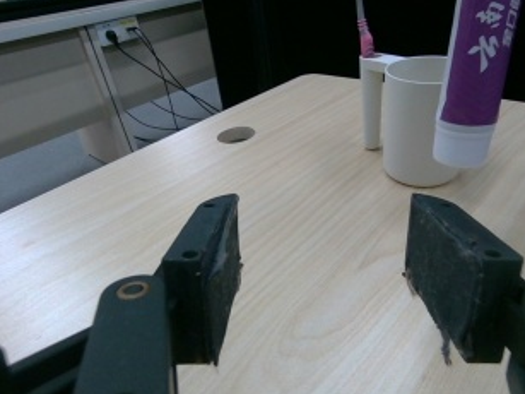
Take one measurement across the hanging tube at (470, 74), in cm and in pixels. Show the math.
Real size ≈ 2.7 cm
Edges: (445, 69), (504, 82)
Size in the image = √((504 - 445)² + (82 - 69)²) = 60 px
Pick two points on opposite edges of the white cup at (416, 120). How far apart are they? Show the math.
Real size ≈ 11.6 cm
Edges: (412, 57), (421, 185)
Size in the image = √((421 - 412)² + (185 - 57)²) = 128 px
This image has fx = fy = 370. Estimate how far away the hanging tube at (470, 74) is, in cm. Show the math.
Distance from the camera = focal length × real size / size in the image = 370 × 2.7 / 60 = 16.7 cm
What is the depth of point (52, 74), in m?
1.331
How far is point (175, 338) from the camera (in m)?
0.074
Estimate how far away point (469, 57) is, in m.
0.169
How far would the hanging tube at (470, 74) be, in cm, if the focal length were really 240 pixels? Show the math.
Distance from the camera = focal length × real size / size in the image = 240 × 2.7 / 60 = 10.8 cm
